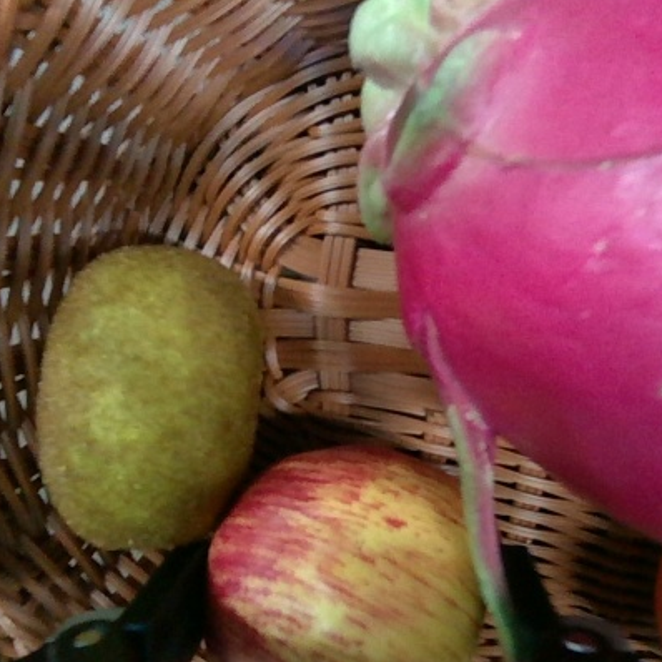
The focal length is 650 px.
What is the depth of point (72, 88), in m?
0.132
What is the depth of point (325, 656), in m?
0.120
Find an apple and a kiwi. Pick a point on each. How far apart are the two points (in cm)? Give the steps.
Apple: at (341, 594), depth ≈ 12.3 cm
Kiwi: at (150, 396), depth ≈ 12.0 cm
Offset in the image plane ≈ 5.2 cm
Depth offset = 12.3 - 12.0 = 0.3 cm
Total distance = √(offset in the image plane² + depth offset²) = √(5.2² + 0.3²) = 5.2 cm
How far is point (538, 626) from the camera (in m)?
0.120
